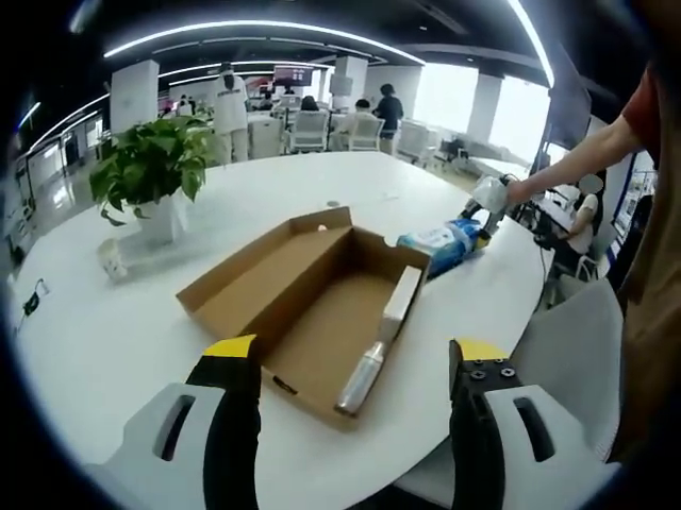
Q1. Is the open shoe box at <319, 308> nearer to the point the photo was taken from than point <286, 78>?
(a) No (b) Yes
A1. (b) Yes

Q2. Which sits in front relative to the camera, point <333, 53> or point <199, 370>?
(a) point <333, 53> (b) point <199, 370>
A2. (b) point <199, 370>

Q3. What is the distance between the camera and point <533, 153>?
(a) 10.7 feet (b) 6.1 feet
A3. (a) 10.7 feet

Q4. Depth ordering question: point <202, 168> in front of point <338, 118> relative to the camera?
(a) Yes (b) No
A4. (a) Yes

